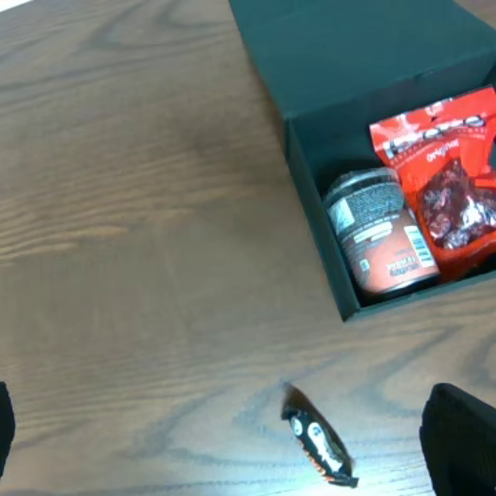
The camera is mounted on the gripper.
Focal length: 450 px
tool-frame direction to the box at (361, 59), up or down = up
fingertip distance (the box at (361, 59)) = 404 millimeters
